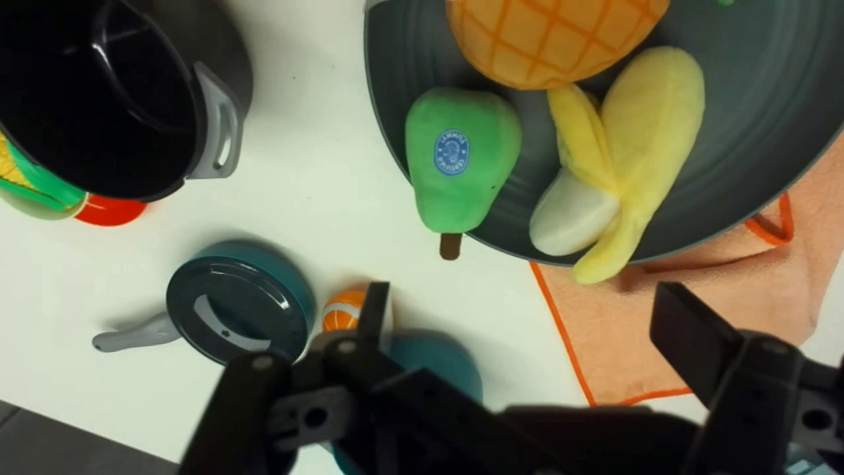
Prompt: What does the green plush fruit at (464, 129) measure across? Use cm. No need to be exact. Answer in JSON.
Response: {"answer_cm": 6}

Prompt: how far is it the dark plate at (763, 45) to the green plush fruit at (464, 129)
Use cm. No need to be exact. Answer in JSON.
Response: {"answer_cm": 17}

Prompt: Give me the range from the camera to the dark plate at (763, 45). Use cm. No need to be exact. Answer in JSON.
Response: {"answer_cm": 26}

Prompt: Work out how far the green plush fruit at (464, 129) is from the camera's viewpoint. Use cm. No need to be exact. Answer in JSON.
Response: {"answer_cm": 25}

